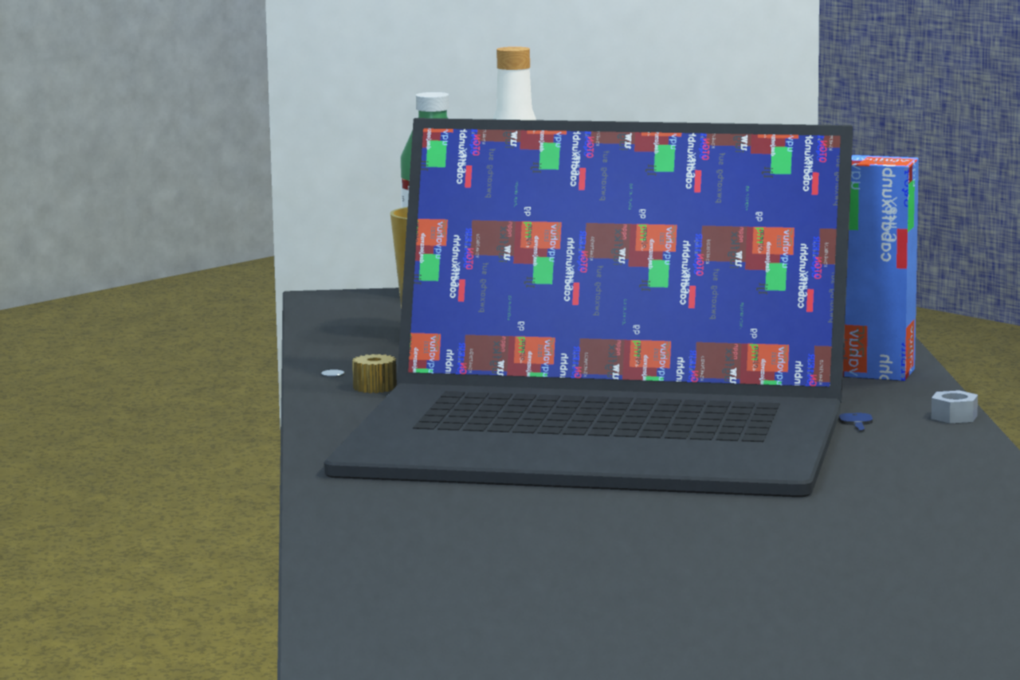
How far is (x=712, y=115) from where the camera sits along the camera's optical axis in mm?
2992

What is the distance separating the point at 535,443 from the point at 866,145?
423.8 centimetres

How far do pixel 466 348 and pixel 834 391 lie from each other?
29.3 centimetres

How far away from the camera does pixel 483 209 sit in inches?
91.18

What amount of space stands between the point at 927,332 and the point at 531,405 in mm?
3875

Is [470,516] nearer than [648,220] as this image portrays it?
Yes

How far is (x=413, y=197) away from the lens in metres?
2.329

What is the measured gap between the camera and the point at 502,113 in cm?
260.0

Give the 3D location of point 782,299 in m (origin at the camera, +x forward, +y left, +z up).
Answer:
(2.260, -0.212, 0.031)

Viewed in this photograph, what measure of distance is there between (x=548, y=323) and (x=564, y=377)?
0.045 metres

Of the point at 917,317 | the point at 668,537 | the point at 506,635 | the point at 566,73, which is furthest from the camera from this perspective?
the point at 917,317

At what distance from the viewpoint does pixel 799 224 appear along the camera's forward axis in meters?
2.266

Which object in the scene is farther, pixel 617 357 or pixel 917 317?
pixel 917 317

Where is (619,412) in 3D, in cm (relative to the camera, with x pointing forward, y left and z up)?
(220.7, -8.3, -5.5)

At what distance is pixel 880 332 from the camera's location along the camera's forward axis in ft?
7.670

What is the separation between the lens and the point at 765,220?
2.272 metres

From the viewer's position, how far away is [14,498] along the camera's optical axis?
4921 mm
